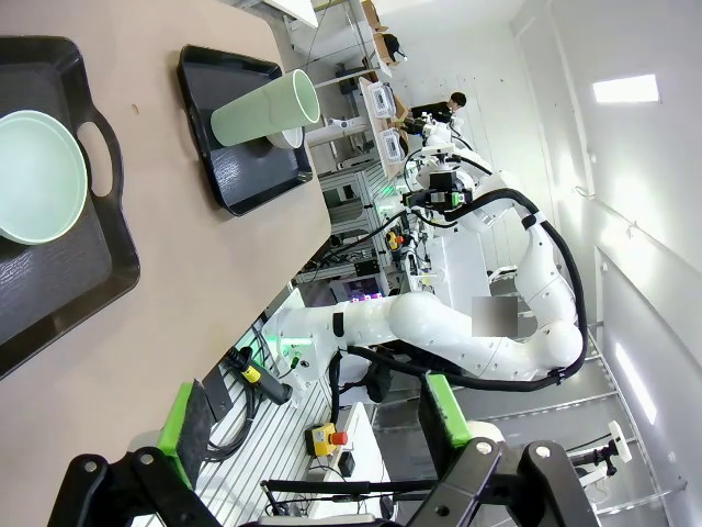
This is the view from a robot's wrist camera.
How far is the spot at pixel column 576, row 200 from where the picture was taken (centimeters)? 365.8 cm
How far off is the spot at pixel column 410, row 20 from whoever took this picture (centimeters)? 389.6 cm
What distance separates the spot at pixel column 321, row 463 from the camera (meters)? 0.982 m
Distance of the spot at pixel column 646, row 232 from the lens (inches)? 90.4 in
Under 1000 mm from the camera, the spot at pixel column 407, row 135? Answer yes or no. no
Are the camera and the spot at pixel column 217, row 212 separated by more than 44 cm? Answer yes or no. yes
